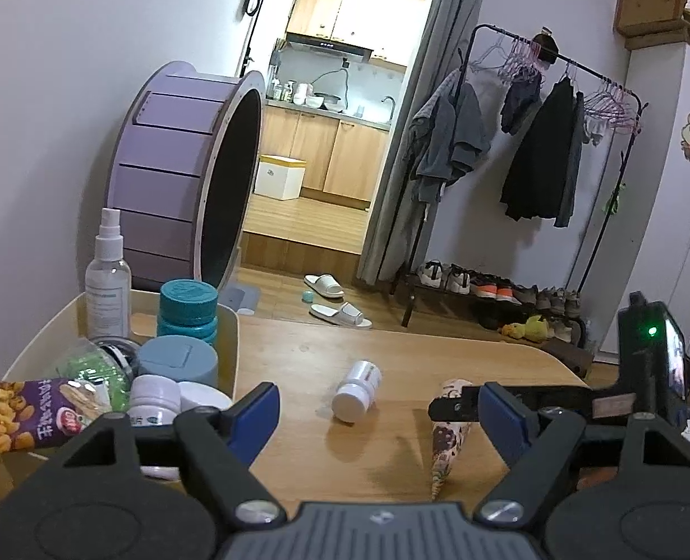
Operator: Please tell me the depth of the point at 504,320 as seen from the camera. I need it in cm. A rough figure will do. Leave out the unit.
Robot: 209
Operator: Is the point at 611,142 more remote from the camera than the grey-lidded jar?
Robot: Yep
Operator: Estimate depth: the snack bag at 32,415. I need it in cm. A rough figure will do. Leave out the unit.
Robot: 15
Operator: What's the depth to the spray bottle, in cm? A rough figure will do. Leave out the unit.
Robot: 27
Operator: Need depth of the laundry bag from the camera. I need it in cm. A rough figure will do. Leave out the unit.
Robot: Can't see any laundry bag
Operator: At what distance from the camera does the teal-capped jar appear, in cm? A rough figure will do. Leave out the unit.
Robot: 27
